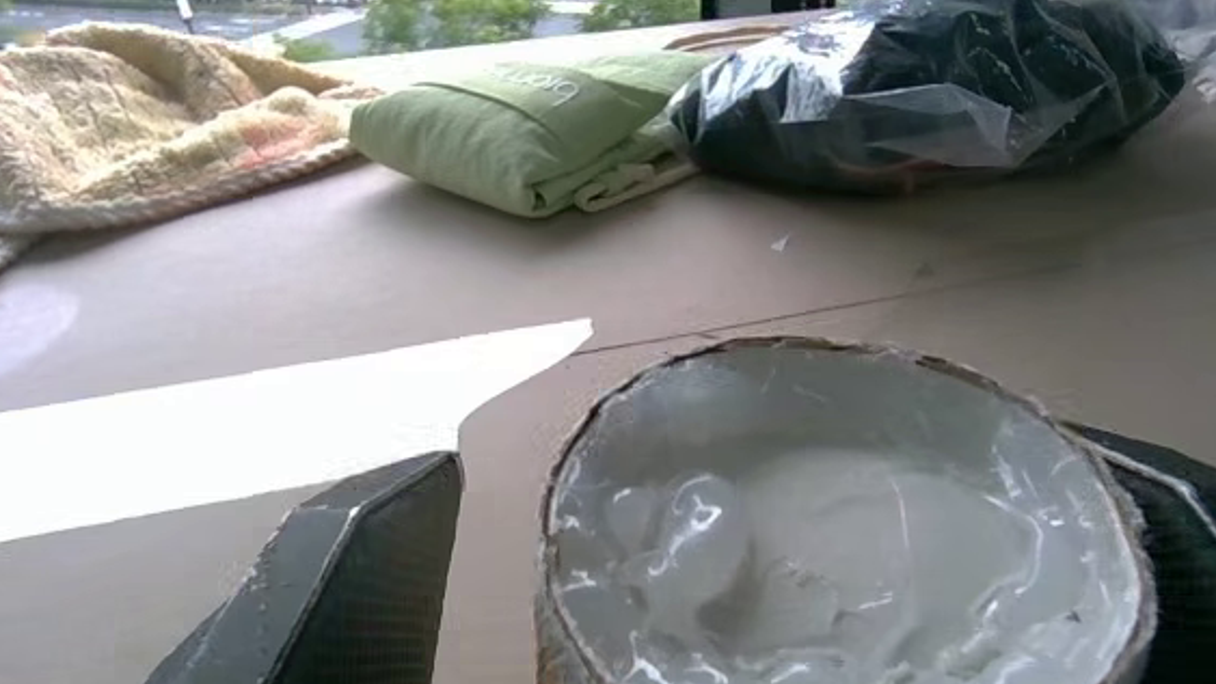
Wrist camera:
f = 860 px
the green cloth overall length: 129 mm.
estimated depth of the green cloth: 310 mm.
